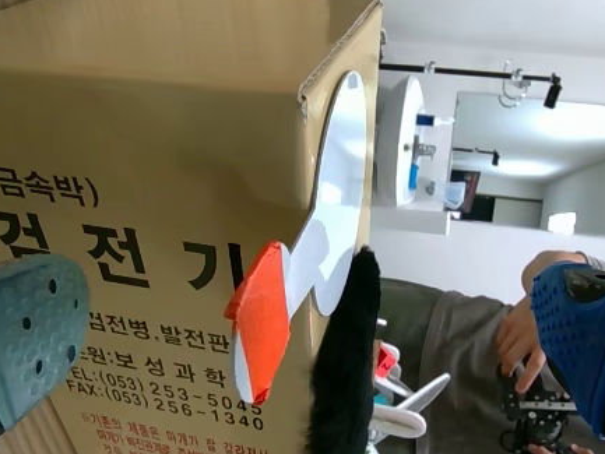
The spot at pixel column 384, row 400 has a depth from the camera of 72.6 cm.
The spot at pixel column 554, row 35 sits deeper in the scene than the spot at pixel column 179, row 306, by 203.2 cm.
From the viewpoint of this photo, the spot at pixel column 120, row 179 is 13.7 cm away.
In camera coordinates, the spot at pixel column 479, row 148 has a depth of 257.3 cm.
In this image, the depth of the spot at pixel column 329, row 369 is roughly 16.2 cm.
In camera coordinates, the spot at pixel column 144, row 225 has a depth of 14.3 cm.
